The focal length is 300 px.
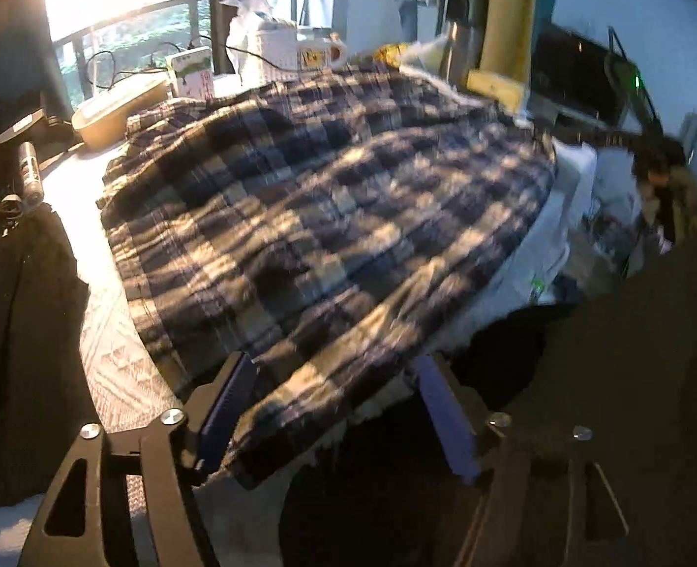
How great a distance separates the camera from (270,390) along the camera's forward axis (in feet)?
0.40

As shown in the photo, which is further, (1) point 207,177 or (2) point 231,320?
(1) point 207,177

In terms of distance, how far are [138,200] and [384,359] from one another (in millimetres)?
213

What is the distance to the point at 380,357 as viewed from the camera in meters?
0.13

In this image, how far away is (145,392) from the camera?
112 millimetres

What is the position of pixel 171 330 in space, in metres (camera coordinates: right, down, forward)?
(-0.086, 0.023, 0.128)

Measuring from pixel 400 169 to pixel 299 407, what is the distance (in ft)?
0.64

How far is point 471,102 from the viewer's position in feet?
1.54

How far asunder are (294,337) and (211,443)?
72mm

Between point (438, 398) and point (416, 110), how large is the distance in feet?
1.02

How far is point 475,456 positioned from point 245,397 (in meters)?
0.08

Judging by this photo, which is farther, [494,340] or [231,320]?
[494,340]

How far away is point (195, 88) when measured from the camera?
0.35 m

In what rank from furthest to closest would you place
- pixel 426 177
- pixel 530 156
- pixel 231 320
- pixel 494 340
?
pixel 530 156
pixel 426 177
pixel 494 340
pixel 231 320

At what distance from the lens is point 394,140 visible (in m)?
0.26

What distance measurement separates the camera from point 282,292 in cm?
14.8

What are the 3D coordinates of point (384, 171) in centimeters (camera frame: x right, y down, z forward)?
(2.9, -8.9, 22.9)

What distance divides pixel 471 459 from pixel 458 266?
0.417 ft

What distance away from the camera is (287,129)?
0.23m

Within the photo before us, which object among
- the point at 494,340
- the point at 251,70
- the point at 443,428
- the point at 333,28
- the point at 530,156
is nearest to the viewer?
the point at 443,428

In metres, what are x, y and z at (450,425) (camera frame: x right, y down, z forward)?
(0.030, 0.042, 0.078)

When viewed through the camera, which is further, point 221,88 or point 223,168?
point 221,88

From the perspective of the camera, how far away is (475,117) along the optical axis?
1.094 feet
